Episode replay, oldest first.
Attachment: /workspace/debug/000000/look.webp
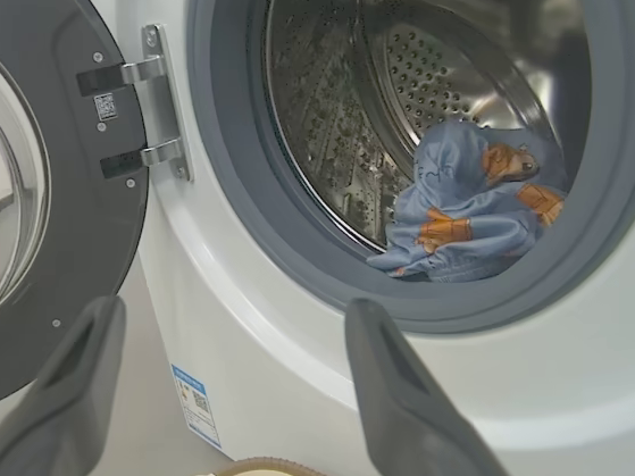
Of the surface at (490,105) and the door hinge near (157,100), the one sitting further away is the surface at (490,105).
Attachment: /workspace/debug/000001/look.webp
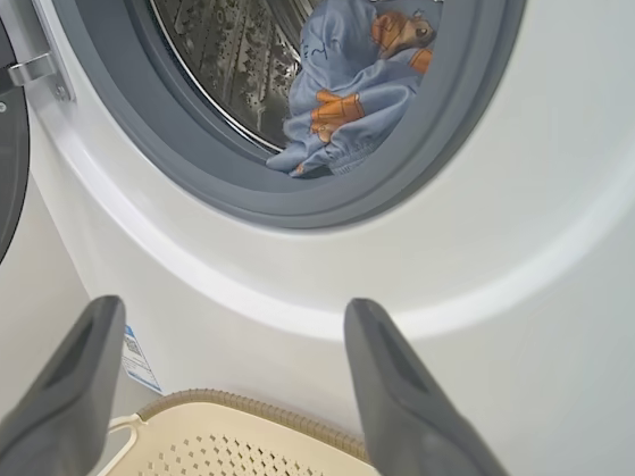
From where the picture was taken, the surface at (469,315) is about thirty-two centimetres away.
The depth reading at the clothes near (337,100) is thirty-eight centimetres.
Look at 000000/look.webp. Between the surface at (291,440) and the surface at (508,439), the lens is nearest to the surface at (508,439).
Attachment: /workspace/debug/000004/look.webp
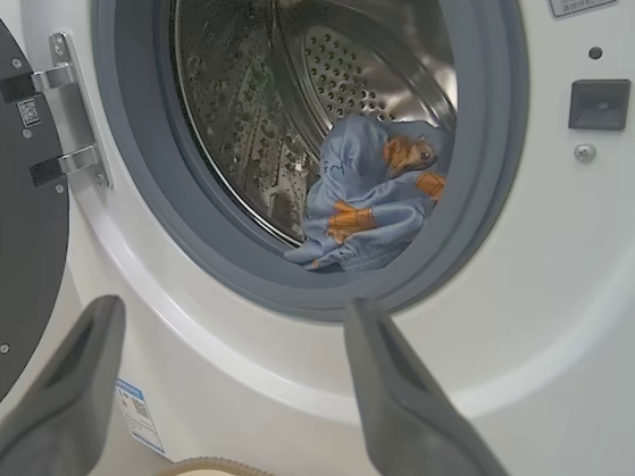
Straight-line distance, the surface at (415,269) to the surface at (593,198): eleven centimetres.
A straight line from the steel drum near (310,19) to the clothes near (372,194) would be forty centimetres long.
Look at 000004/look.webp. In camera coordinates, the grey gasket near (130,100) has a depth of forty-six centimetres.
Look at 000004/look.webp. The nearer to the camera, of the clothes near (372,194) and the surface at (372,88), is the clothes near (372,194).
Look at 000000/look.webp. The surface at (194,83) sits forty-seven centimetres from the camera.
